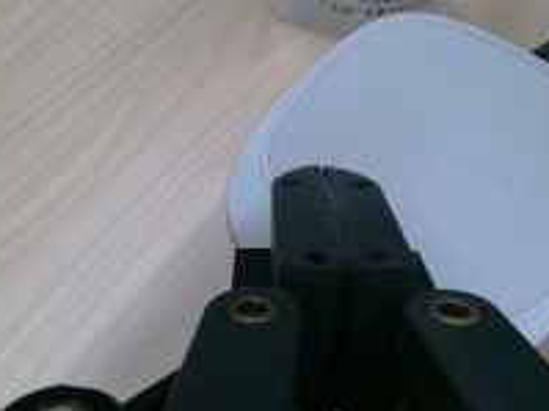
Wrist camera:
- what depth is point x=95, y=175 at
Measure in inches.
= 10.3
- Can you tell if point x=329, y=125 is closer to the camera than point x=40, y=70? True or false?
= true
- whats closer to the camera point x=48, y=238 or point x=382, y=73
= point x=382, y=73
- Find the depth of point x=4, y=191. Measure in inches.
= 10.0
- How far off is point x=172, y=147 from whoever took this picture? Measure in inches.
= 10.7
